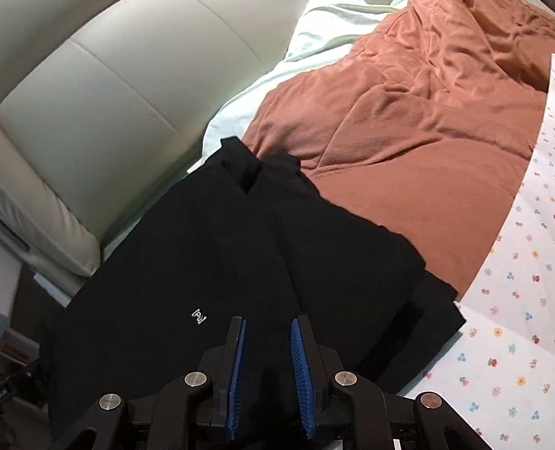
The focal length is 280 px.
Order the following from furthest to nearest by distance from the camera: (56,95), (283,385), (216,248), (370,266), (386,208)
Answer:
(56,95), (386,208), (216,248), (370,266), (283,385)

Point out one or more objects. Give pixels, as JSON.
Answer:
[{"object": "flower-print sheet", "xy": [540, 305]}]

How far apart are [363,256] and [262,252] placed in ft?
0.195

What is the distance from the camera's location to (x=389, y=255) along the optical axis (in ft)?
0.471

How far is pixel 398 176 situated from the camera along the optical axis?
0.829 feet

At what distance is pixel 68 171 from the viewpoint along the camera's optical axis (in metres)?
0.372

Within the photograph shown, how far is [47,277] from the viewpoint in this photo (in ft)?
1.271

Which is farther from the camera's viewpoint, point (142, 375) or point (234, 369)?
point (142, 375)

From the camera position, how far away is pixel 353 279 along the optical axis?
0.141 metres

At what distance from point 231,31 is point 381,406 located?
55.9cm

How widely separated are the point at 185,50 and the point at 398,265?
1.543 feet

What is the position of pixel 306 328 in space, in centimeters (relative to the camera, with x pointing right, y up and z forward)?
(1.1, -3.7, 10.0)

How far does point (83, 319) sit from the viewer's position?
0.676ft

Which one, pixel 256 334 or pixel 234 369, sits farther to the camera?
pixel 256 334

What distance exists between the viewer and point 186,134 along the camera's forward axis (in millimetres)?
462

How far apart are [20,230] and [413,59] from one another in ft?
2.204

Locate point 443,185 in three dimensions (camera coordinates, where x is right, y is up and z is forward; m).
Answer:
(0.147, 0.039, 0.223)

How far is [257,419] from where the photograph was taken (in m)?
0.112
